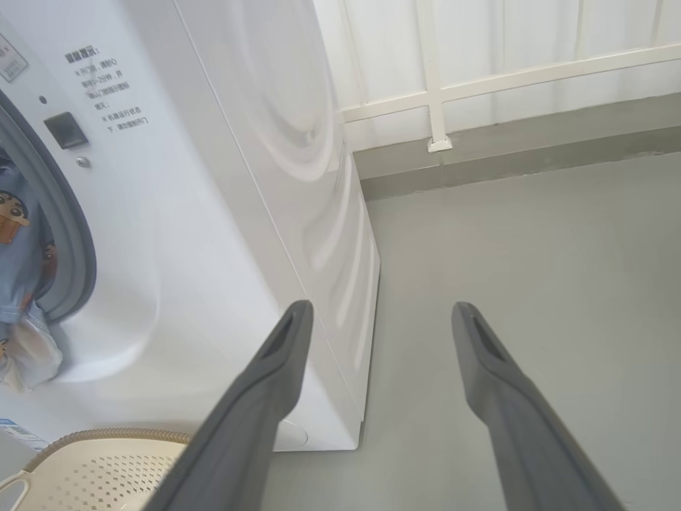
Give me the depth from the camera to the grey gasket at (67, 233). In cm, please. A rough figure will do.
32 cm.

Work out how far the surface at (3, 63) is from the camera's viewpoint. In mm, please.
243 mm.

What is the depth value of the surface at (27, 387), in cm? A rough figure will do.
42 cm.

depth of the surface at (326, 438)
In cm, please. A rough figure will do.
45 cm.

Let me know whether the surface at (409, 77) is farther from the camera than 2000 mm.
Nope.

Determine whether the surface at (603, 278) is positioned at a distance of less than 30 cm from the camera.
Nope.

